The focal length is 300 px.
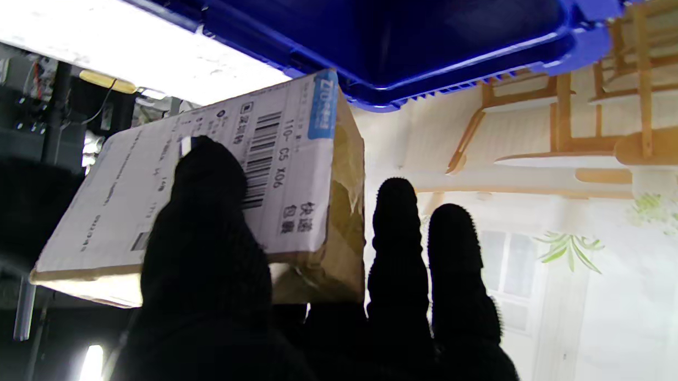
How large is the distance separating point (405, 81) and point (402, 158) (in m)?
0.416

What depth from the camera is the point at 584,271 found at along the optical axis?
0.421 metres

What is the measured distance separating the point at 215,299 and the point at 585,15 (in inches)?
8.09

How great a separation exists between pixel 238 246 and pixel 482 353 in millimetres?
83

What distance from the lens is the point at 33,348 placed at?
2.778 meters

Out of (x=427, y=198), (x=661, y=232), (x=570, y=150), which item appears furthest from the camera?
(x=427, y=198)

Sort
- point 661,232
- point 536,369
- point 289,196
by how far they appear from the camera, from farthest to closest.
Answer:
point 536,369 > point 661,232 > point 289,196

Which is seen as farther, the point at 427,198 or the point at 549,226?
the point at 427,198

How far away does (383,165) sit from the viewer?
2.344 feet

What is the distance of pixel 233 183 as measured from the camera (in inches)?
3.17

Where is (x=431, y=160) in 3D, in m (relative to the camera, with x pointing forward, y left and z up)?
(0.638, -0.194, 0.062)

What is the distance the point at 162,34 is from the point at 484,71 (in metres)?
0.542

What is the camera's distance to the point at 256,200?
3.66 inches

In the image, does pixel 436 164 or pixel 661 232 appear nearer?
pixel 661 232

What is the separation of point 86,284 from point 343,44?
259 millimetres

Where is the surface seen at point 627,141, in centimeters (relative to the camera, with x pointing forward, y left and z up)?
(43.4, -40.9, 7.0)

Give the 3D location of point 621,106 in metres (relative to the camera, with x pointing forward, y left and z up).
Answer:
(0.453, -0.416, 0.124)

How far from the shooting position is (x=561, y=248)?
17.37 inches

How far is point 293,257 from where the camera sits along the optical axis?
0.265 ft

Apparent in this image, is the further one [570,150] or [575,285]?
[570,150]

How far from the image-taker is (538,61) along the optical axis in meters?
0.200

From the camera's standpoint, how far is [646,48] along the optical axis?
1.495 ft

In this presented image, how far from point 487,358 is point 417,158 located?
1.968 feet
